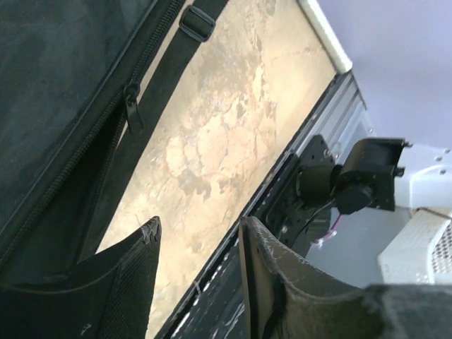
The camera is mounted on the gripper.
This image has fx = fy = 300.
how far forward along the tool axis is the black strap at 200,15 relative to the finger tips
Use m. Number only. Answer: 0.137
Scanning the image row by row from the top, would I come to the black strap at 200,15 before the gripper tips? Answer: yes
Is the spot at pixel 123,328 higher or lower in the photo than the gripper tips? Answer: lower
